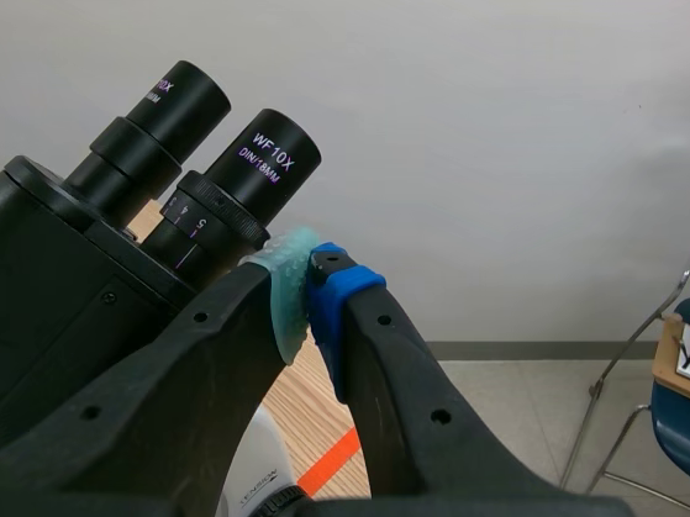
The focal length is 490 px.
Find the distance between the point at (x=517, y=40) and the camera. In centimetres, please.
Maybe 90.5 cm.

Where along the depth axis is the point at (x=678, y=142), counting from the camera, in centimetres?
The depth is 105.0 cm.

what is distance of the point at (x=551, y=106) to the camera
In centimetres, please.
99.3 cm from the camera.

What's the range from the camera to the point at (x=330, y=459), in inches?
17.9 in, roughly.

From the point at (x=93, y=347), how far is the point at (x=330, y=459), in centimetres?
Roughly 35.6 cm in a straight line.

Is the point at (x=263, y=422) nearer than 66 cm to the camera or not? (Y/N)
Y

